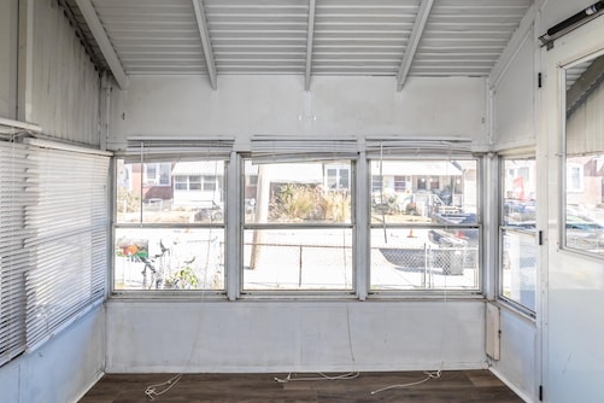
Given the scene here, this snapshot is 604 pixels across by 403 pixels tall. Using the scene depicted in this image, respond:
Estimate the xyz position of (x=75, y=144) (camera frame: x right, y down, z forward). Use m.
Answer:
(-1.73, -0.44, 2.92)

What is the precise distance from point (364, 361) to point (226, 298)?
4.30 ft

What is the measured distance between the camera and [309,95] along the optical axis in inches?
134

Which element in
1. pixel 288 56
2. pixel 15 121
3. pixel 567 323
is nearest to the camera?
pixel 15 121

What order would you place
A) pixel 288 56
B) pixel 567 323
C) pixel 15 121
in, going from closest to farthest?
pixel 15 121 < pixel 567 323 < pixel 288 56

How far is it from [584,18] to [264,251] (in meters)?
2.76

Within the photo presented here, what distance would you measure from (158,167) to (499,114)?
296cm

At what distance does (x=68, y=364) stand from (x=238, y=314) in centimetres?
130

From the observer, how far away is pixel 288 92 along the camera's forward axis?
3.40m

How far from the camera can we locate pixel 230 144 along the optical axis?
339cm

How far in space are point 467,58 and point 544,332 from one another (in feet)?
7.09

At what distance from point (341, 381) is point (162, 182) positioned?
2.26m

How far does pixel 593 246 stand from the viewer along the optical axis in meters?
2.41

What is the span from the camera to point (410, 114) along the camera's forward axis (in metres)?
3.47

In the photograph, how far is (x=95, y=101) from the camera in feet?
10.6

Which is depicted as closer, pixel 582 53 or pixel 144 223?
pixel 582 53

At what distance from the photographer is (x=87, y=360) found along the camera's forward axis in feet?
10.1

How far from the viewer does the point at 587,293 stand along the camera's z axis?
2.41m

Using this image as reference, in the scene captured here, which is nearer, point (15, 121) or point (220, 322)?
point (15, 121)

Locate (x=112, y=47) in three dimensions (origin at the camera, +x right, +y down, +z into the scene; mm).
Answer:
(-1500, -1217, 3034)

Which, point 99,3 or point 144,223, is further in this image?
point 144,223

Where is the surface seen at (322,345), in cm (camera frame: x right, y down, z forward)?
(17, 124, 343)

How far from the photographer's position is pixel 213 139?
3.37 metres
